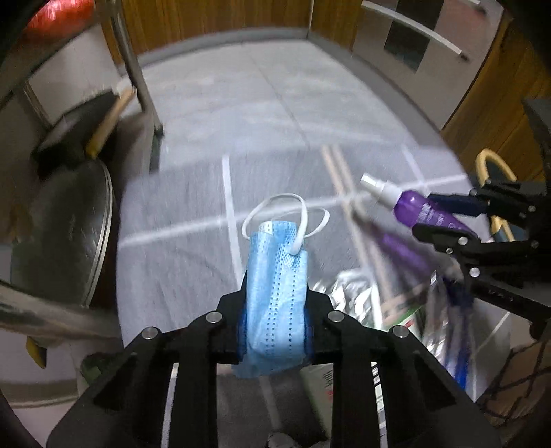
(1) How far is the spot at (360, 287) from me, looking through this camera? [centimetres] Answer in a sentence.
Solution: It's about 17.5 centimeters away.
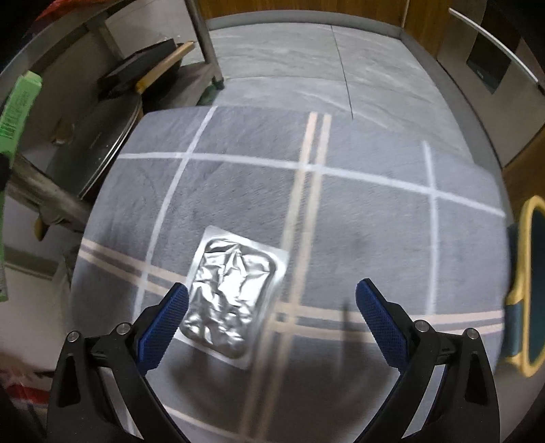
(2) How far is the spot at (185, 268) from me, looking through this camera? [centimetres] Answer in a sentence.
Solution: It's about 15.7 centimeters away.
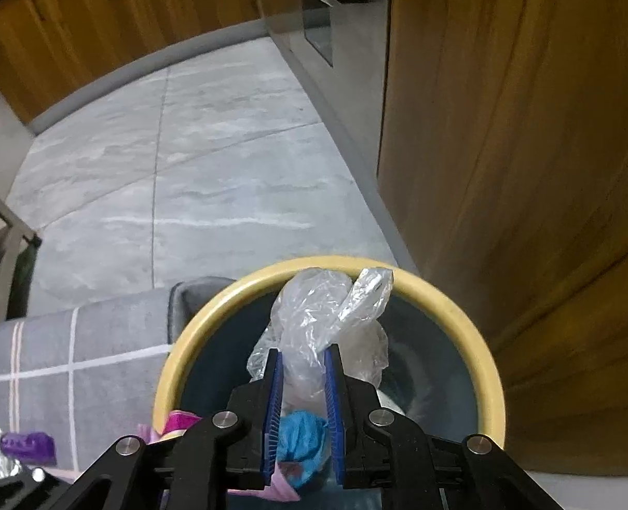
(3) How far is the spot at (547, 104) from me, looking through this camera? [centimetres] Answer in a sentence.
Solution: It's about 13.5 centimeters away.
